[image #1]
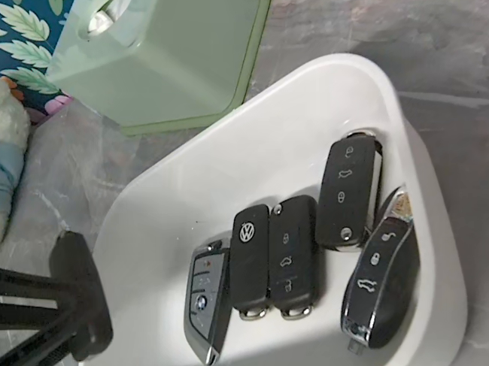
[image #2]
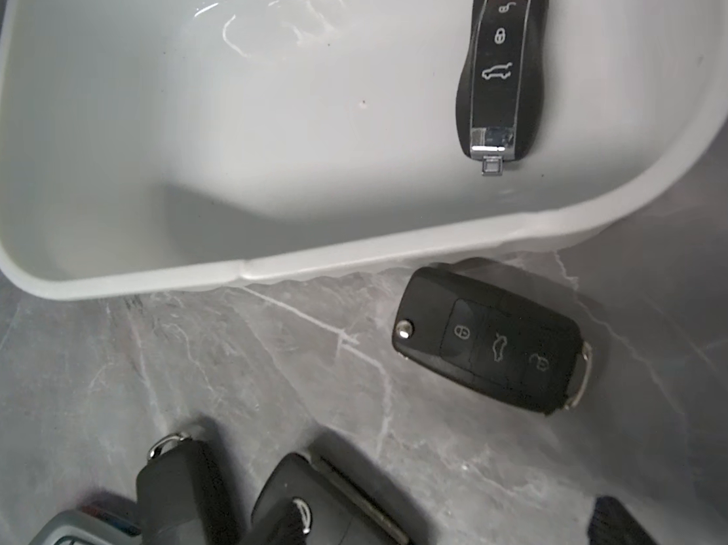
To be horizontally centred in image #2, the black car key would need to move left.
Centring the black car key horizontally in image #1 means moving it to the left.
